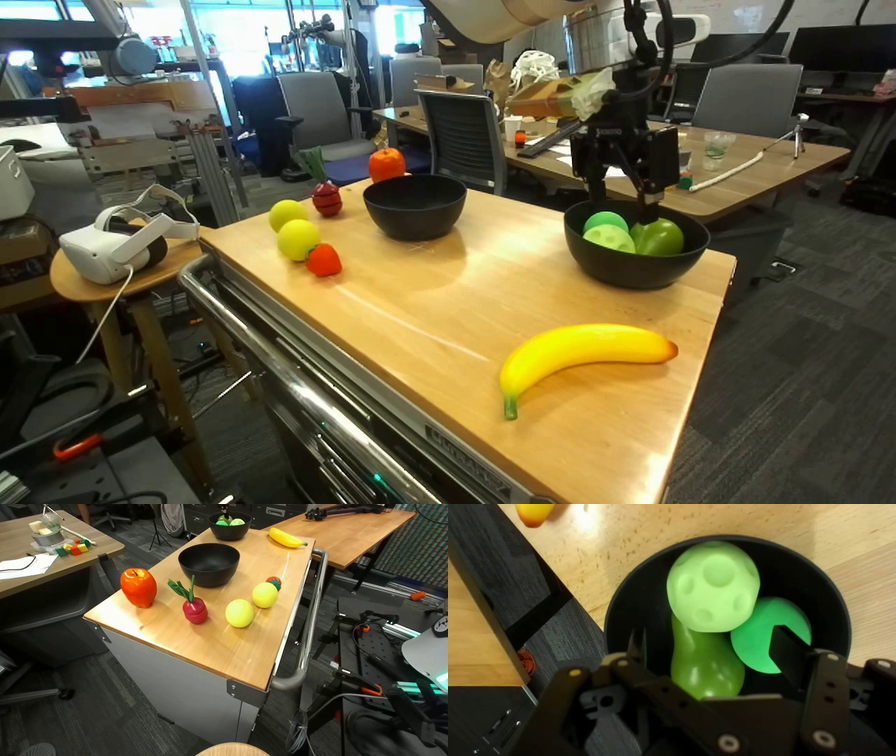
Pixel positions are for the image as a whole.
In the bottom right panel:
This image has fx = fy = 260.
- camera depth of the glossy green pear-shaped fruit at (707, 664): 22.3 cm
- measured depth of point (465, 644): 58.1 cm
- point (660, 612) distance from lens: 25.0 cm
